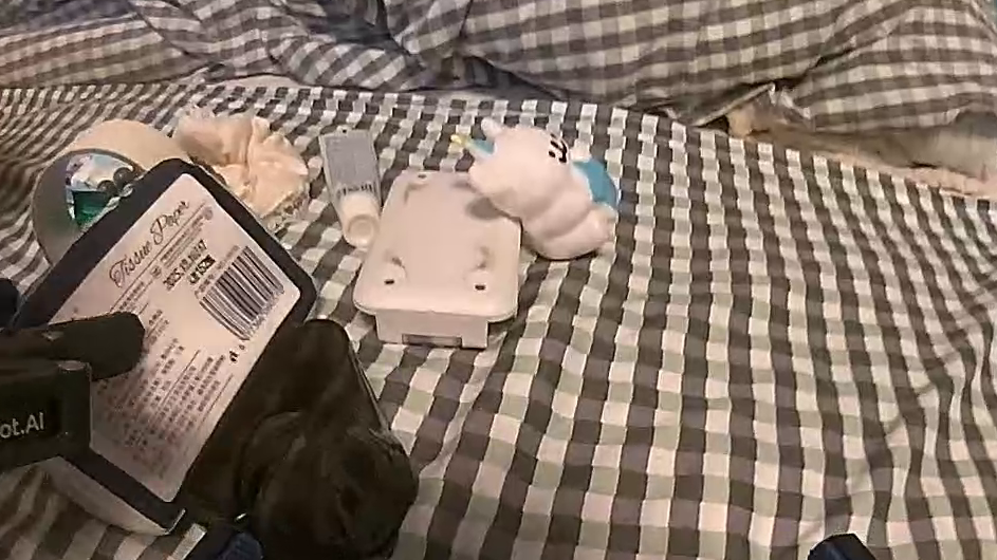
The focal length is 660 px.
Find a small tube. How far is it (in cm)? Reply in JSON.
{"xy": [352, 162], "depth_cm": 33.9}
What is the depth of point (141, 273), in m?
0.18
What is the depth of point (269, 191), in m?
0.30
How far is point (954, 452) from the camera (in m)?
0.22
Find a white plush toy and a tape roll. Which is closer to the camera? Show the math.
White plush toy: at (564, 196), depth ≈ 27.1 cm
Tape roll: at (105, 157), depth ≈ 22.8 cm
Compare the depths: 22.8 < 27.1
Closer to the camera: tape roll
